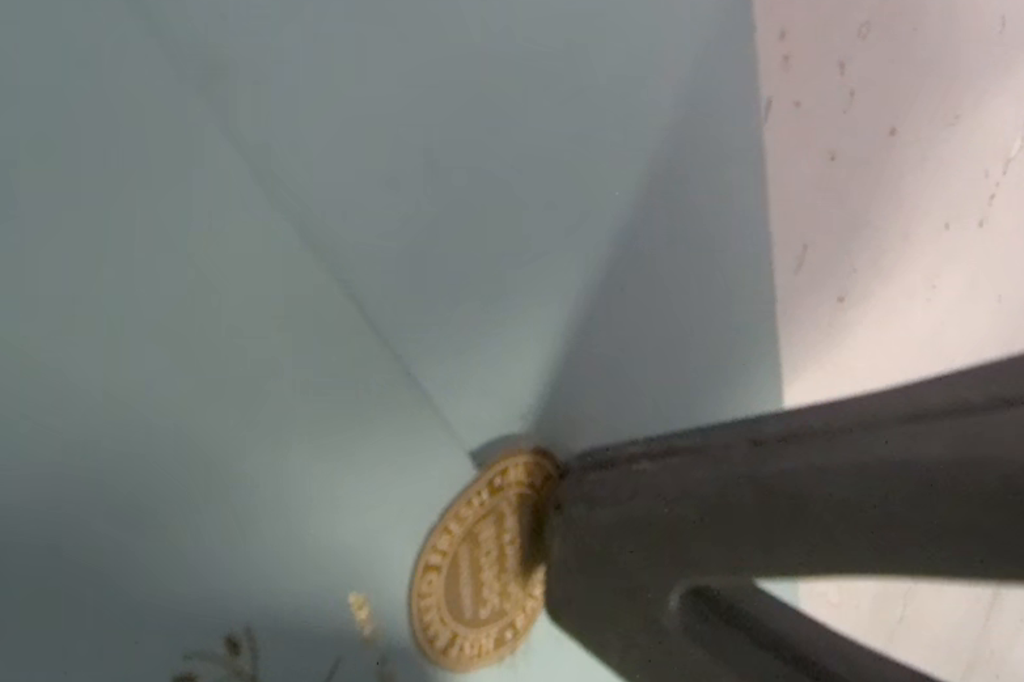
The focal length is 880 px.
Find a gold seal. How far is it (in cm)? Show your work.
Pixel: (475, 575)
Opposite edges: (469, 670), (492, 464)
Span in the image = sqrt((492 - 469)^2 + (670 - 464)^2) = 207 px
Physical span: about 2.3 cm
Depth = focal length * physical span / span in the image = 880 * 2.3 / 207 = 9.8 cm
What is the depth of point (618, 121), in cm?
9.9
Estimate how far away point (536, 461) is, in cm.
10.1
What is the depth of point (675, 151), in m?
0.107
